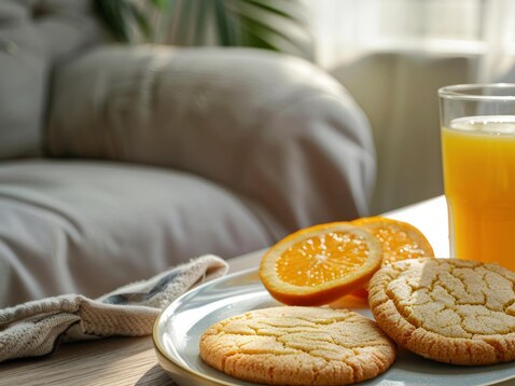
The z-distance from the camera to the drinking glass at (512, 175) is 29.9 inches.
The camera sees the sugar cookie at (298, 347) at a depth of 23.5 inches.
The spot at pixel (127, 265) is more remote from the camera than the spot at pixel (399, 274) by 18.6 inches.
The distance from the camera to the spot at pixel (348, 334) comes out to 24.3 inches.
The scene depth at the orange half at (320, 263) is 27.8 inches.
